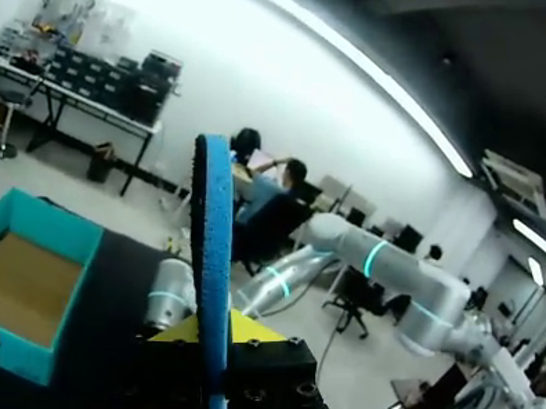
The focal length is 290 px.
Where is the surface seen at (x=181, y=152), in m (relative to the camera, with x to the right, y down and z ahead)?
(-1.001, -0.579, 3.086)

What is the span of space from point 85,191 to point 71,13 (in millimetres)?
2013

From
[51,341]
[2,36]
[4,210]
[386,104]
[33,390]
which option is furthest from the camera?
[386,104]

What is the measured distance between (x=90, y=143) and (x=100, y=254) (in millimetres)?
2649

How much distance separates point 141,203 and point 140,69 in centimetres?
133.4

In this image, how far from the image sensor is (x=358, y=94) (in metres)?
3.351

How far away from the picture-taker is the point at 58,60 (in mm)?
1935

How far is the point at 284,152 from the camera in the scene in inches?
134.13

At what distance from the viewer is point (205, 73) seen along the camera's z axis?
279.6 centimetres

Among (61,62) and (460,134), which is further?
(460,134)

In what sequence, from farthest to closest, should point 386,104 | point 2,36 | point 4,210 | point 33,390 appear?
1. point 386,104
2. point 2,36
3. point 4,210
4. point 33,390

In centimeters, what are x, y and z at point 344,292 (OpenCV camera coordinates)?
(90.8, 106.3, 341.0)

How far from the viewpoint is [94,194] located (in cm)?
232.3

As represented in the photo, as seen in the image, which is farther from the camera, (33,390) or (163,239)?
(163,239)

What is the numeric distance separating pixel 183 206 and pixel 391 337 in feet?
10.385

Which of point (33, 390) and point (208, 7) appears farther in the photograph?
point (208, 7)

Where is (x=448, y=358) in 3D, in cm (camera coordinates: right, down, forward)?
(320.5, 261.8, 390.8)

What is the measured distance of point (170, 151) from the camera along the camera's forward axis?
3.047 metres

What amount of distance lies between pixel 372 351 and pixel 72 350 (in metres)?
3.116

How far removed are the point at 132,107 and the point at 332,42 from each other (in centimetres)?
215.6

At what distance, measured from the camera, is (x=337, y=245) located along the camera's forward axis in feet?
2.581

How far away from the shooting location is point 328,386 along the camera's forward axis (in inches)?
77.88

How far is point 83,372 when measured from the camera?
17.33 inches
